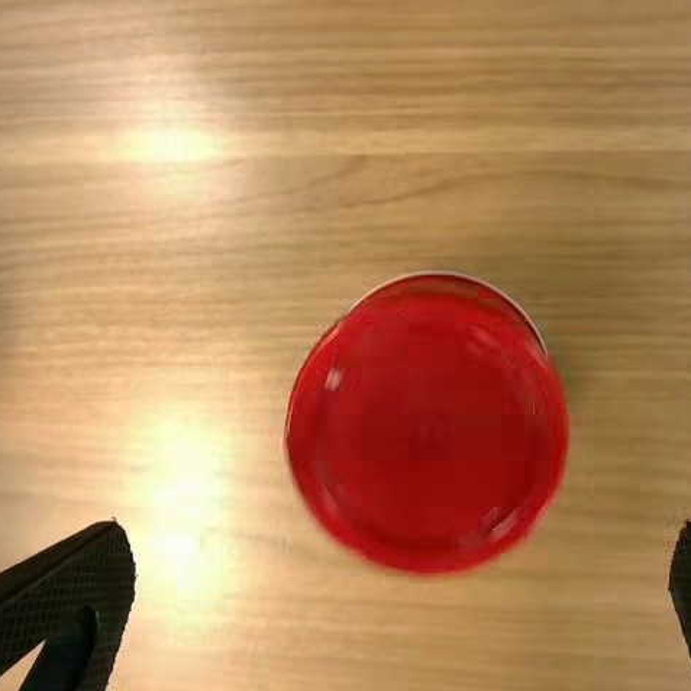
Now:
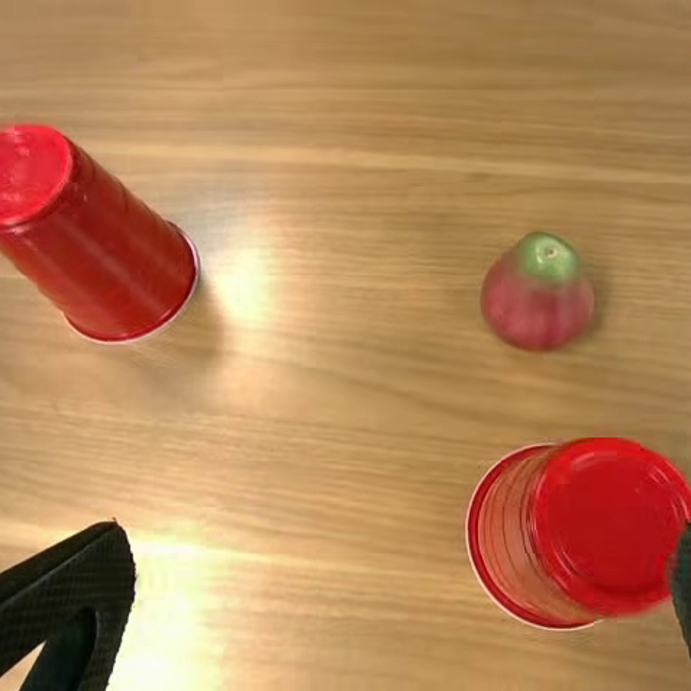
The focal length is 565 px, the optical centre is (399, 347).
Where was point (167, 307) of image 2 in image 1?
out of view
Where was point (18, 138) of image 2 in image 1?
out of view
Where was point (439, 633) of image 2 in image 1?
out of view
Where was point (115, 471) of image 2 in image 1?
out of view
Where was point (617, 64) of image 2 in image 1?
out of view
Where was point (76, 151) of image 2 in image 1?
out of view
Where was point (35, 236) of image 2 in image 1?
out of view
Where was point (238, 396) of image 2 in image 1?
hidden
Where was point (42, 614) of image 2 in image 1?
on the gripper
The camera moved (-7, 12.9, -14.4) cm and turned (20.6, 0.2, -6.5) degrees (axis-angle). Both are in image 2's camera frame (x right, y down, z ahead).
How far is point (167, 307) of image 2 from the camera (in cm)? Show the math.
Same point in image 1: out of view, so can't triangulate
Estimated depth ≈ 36.2 cm
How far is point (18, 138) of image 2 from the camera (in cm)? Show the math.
Same point in image 1: out of view, so can't triangulate
Estimated depth ≈ 28.3 cm
